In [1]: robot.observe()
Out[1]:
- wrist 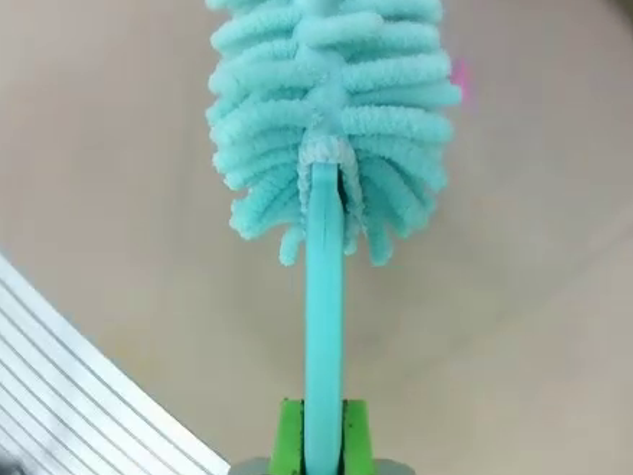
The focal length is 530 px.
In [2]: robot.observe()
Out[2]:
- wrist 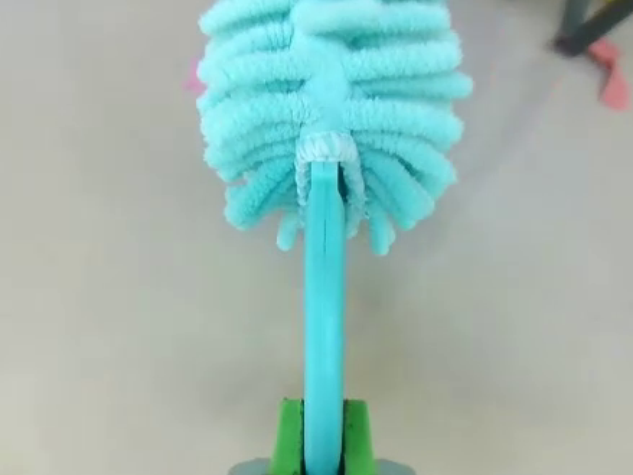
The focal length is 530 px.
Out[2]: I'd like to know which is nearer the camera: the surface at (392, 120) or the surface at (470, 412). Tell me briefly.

That would be the surface at (392, 120).

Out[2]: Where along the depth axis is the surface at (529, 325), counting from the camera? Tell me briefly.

Estimated at 9.3in.

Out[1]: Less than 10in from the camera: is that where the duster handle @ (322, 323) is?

yes

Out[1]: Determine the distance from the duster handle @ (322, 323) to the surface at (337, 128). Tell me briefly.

Roughly 1.7in.

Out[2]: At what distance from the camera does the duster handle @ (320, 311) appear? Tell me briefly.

Maybe 4.6in.

